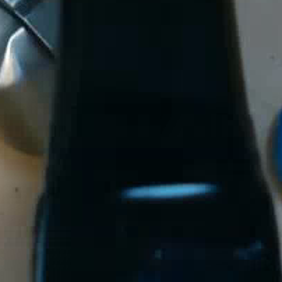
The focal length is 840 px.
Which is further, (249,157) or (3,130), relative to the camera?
(3,130)

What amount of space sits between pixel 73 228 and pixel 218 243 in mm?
15

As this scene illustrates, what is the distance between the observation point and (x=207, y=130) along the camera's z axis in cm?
9.1

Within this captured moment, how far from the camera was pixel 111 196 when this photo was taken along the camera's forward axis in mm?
86

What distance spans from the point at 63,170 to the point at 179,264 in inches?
0.63

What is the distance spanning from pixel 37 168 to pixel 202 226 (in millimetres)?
194

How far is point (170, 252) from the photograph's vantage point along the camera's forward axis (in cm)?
8.3

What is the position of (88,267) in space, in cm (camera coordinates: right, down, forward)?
(-0.5, 1.2, 8.2)

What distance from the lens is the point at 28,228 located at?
10.51 inches

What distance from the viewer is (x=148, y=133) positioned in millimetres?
91

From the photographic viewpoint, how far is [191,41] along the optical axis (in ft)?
0.319

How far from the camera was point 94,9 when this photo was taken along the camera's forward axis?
99mm

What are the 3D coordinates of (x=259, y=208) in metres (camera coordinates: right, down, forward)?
(0.012, 0.007, 0.087)

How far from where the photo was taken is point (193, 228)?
85 millimetres

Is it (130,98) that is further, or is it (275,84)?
(275,84)

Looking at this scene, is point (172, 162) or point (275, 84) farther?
point (275, 84)

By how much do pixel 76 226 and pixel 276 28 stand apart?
0.691ft

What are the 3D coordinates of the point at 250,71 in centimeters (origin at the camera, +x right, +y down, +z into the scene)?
(3.6, -2.2, 27.9)

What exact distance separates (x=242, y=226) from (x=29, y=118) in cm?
16.4

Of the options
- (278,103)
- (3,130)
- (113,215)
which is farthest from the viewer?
(278,103)

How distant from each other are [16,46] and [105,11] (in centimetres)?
13.2

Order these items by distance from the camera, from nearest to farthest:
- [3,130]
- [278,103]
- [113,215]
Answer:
[113,215] < [3,130] < [278,103]

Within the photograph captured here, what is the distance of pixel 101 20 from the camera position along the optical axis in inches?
3.88
